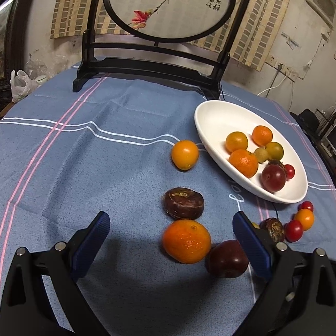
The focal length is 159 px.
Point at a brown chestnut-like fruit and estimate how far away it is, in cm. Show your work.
Location: (184, 203)
Opposite edges: (163, 203), (203, 203)
Size in the image = 203 - 163 = 40 px
Real size ≈ 4.0 cm
Depth = focal length · real size / size in the image = 159 · 4.0 / 40 = 15.9 cm
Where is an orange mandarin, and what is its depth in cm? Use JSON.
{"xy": [186, 241], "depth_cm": 11.7}
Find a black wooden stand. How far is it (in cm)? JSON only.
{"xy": [147, 67], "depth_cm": 33.3}
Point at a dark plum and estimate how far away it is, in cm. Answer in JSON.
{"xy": [227, 258], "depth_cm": 11.5}
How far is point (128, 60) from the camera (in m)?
0.316
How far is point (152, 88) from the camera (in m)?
0.345
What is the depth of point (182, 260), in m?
0.117
